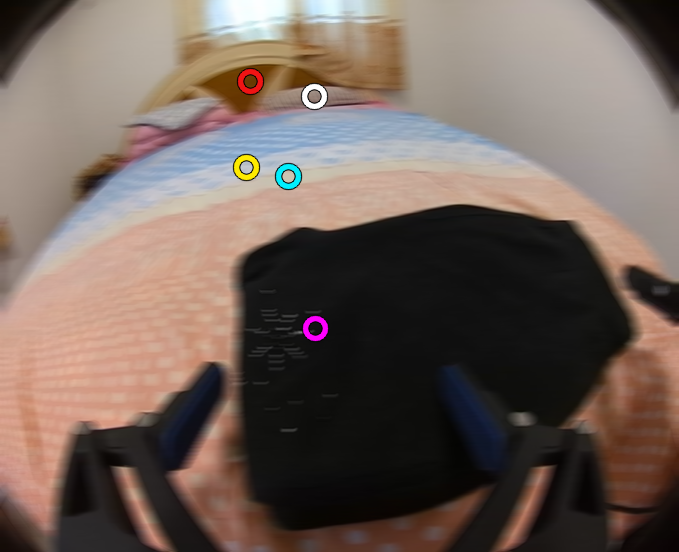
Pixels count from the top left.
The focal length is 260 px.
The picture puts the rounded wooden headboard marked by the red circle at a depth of 114.9 cm.
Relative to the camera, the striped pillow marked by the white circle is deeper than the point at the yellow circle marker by 71.1 cm.
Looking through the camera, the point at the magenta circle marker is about 12.2 cm away.
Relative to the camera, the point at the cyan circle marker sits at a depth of 37.7 cm.
